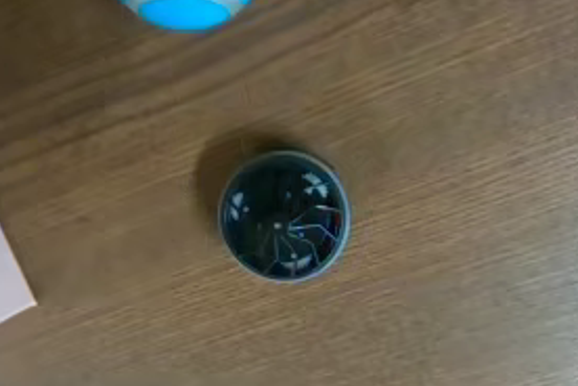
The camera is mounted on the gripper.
[INFO] the disc at <283, 214> depth (inches): 10.5
[INFO] the disc at <283, 214> measured width (inches): 2.0
